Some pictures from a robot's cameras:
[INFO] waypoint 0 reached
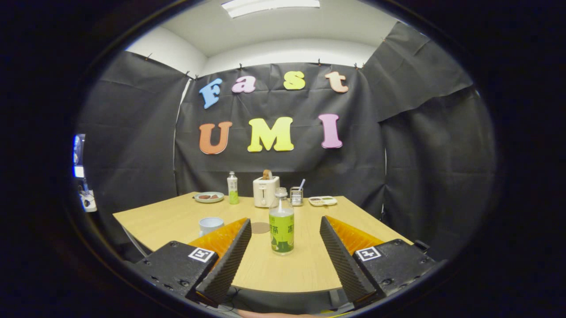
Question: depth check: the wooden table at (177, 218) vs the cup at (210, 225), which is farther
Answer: Between the wooden table at (177, 218) and the cup at (210, 225), the greater distance from the camera belongs to the wooden table.

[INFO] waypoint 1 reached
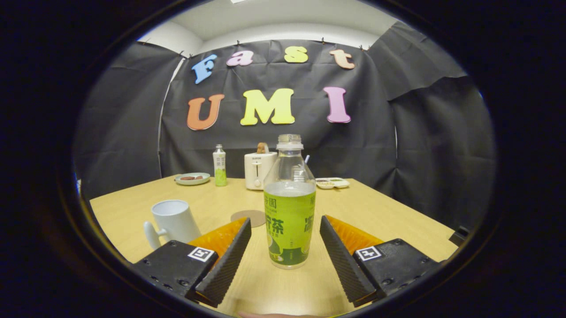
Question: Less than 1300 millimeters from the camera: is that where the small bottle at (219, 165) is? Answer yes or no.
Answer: yes

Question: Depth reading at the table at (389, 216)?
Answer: The picture puts the table at (389, 216) at a depth of 270 millimeters.

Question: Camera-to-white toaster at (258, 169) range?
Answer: The scene depth at the white toaster at (258, 169) is 541 millimeters.

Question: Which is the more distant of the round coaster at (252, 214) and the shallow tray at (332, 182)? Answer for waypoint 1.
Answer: Between the round coaster at (252, 214) and the shallow tray at (332, 182), the more distant from the lens is the shallow tray.

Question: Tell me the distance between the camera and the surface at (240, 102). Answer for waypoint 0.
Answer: The distance between the lens and the surface at (240, 102) is 1059 millimeters.

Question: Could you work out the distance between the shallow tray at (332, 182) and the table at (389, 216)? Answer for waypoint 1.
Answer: The actual distance between the shallow tray at (332, 182) and the table at (389, 216) is close to 343 millimeters.

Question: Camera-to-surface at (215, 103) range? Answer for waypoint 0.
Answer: The distance from the camera to the surface at (215, 103) is 1061 millimeters.

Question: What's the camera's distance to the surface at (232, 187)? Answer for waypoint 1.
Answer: The distance between the lens and the surface at (232, 187) is 599 millimeters.

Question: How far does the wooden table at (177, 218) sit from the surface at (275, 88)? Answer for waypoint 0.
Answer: Straight-line distance, the surface at (275, 88) to the wooden table at (177, 218): 1244 millimeters.

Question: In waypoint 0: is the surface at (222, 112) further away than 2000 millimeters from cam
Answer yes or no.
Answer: no

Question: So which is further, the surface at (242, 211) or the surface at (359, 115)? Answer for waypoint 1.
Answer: Checking the surface at (242, 211) against the surface at (359, 115), the farther from the camera turns out to be the surface at (359, 115).

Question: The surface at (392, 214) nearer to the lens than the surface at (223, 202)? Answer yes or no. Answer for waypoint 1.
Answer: yes

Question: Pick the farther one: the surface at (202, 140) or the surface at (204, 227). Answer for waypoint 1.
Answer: Of the surface at (202, 140) and the surface at (204, 227), the one sitting further away is the surface at (202, 140).

